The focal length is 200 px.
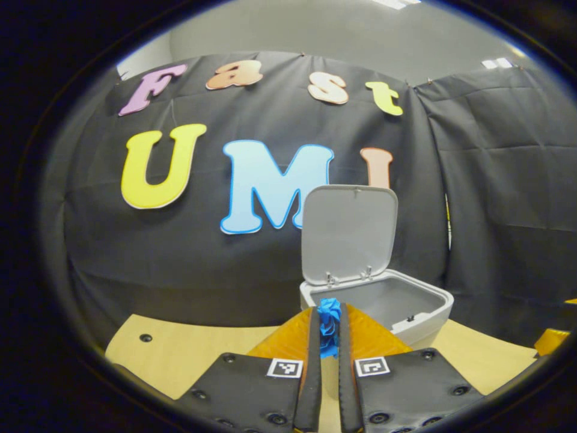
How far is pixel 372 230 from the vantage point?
383mm

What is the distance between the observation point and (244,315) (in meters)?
0.573

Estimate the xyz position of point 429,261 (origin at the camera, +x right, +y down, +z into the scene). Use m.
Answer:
(0.712, 0.266, 0.764)

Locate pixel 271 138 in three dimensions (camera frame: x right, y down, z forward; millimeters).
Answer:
(-73, -331, 666)

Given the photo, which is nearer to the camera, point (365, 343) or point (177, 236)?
point (365, 343)

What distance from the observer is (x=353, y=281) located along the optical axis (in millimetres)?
358

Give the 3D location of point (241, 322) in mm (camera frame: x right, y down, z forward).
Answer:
(-186, 414, 572)

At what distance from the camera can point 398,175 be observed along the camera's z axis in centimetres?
87.6

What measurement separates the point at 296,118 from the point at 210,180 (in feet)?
1.430

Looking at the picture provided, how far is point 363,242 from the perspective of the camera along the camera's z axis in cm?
38.0

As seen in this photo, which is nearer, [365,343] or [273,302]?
[365,343]

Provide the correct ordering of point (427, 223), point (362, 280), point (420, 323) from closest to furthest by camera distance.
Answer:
point (420, 323) → point (362, 280) → point (427, 223)

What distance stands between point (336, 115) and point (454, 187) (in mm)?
784

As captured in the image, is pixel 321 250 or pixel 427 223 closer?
pixel 321 250

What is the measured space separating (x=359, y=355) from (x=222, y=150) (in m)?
0.680

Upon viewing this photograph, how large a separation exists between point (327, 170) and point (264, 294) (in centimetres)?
55.6

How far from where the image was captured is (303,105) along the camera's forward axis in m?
0.692

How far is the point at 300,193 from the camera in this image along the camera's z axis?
648 millimetres

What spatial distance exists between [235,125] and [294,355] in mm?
747

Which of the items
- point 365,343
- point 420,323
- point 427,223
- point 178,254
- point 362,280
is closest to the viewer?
point 365,343

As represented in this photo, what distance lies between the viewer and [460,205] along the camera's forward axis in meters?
0.718

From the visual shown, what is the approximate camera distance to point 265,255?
59.0cm

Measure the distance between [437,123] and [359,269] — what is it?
1.304 metres
